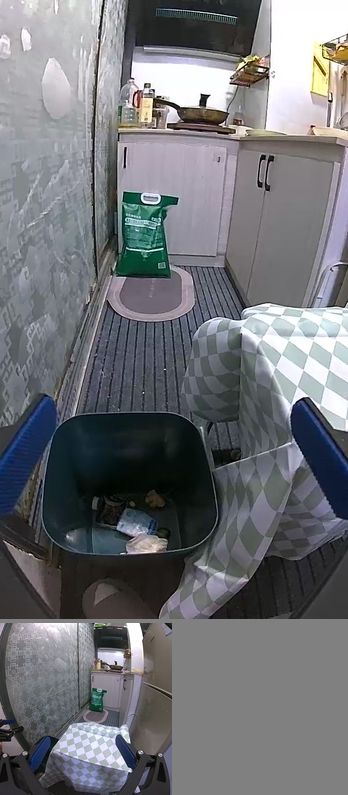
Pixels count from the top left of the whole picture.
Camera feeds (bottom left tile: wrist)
Estimate depth: point (142, 748).
A) 10.4 inches
B) 69.8 inches
C) 19.6 inches
D) 37.0 inches
Answer:
A) 10.4 inches
Tell me if the green-and-white checked cloth located at (89, 750) is beyond 5.2 inches from the camera.
A) Yes
B) No
Answer:
A) Yes
Are the camera and point (75, 713) separated by more than 30 inches?
A) No
B) Yes
Answer:
B) Yes
Based on this photo, what's the distance between the green-and-white checked cloth located at (89, 750) and point (88, 699)?
A) 30.6 inches
B) 56.7 inches
Answer:
B) 56.7 inches
How far from the camera would you say point (107, 768) is?
A) 12.3 inches
B) 7.6 inches
Answer:
B) 7.6 inches
Between point (115, 706) and point (77, 708), what's closest to the camera?
A) point (77, 708)
B) point (115, 706)
Answer:
A) point (77, 708)
So is point (88, 699) further from the camera than 160 inches, would you say?
A) Yes
B) No
Answer:
B) No
camera to point (26, 736) distance pls
A) 35.8 inches
B) 145.0 inches
C) 17.8 inches
D) 72.1 inches
Answer:
C) 17.8 inches
